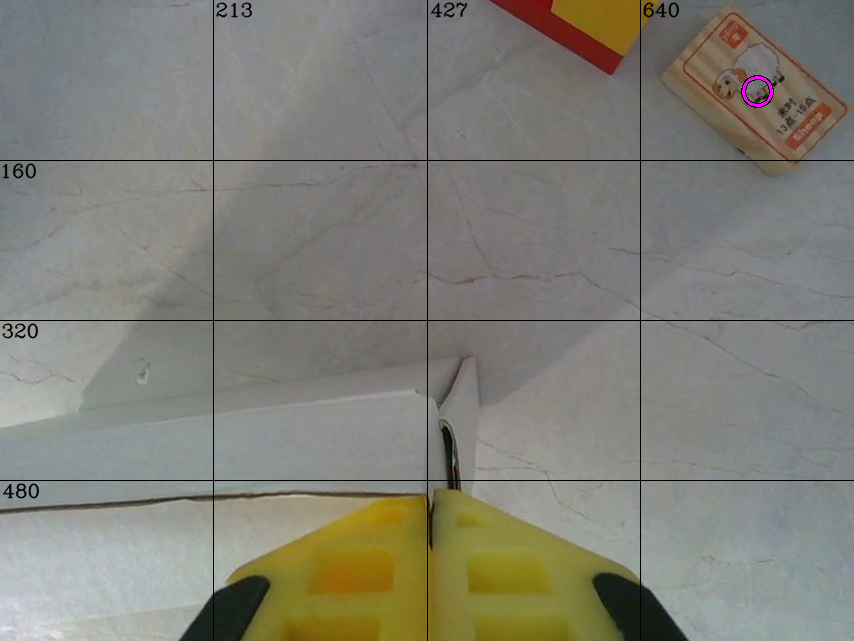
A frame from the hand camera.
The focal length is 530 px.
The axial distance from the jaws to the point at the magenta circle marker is 14.1 cm.
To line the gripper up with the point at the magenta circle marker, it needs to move 12.1 cm to the right.
